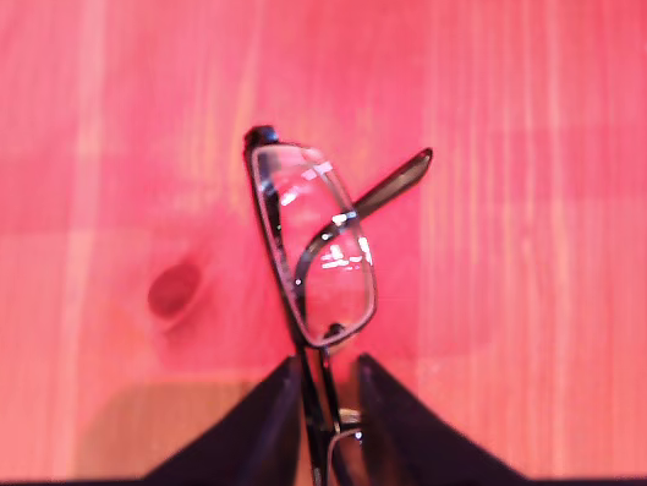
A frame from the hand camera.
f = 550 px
From where the picture was taken, the table at (546,196) is about 15.3 cm away.
For the point at (356,255) versus the point at (483,453), the deeper object is the point at (356,255).
Along the camera's viewing axis, the point at (281,387) is 11.1 cm out.
The point at (40,142) sits 14.8 cm from the camera.
The 3D distance between the point at (559,258) and the table at (546,196) comes to 1.7 cm.
